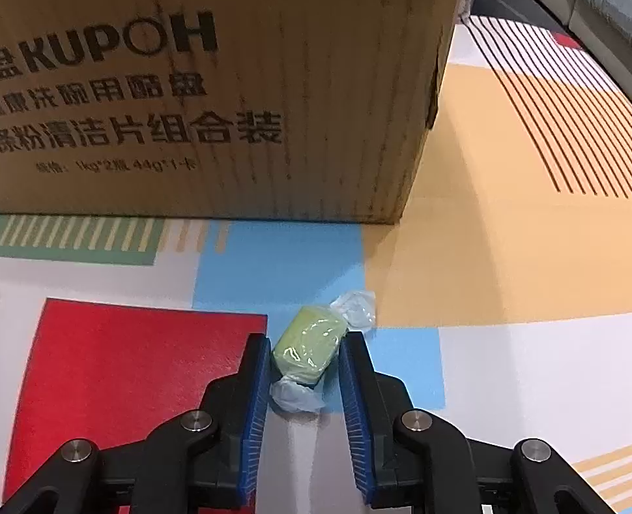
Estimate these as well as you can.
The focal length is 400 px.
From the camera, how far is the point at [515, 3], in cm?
33.7 cm
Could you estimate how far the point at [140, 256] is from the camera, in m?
0.156 m
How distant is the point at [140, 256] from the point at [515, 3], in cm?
44.2 cm
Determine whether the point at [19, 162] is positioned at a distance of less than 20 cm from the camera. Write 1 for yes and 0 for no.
1
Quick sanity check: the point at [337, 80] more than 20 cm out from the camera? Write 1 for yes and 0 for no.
0
